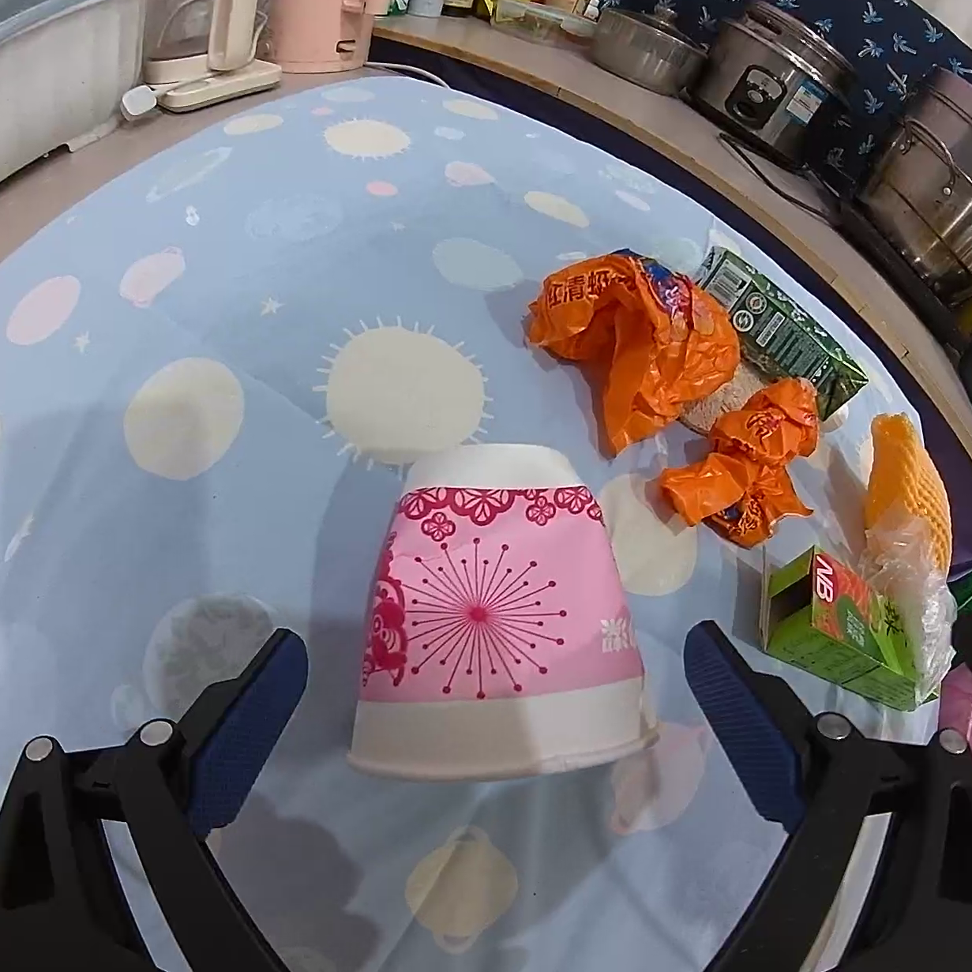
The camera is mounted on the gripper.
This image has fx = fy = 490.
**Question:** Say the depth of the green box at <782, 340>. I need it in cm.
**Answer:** 23.2 cm.

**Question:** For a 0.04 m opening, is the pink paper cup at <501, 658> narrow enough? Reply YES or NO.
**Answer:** NO

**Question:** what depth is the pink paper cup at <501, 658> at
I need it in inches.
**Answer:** The depth is 4.2 in.

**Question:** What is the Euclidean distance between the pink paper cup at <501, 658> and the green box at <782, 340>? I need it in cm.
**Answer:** 23.9 cm or so.

